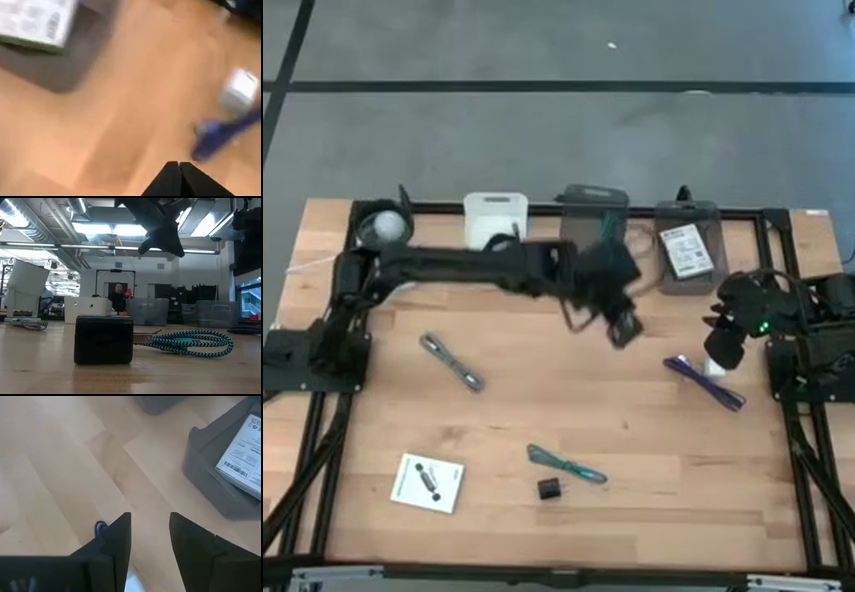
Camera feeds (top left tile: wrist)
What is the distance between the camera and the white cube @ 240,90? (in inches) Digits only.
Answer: 12.3
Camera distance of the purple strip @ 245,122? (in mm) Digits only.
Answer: 317
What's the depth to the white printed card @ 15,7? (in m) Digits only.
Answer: 0.319
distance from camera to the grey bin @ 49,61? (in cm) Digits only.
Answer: 31.3
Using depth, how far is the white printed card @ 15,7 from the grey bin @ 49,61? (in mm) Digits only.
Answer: 68
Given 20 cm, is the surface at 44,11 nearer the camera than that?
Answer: no
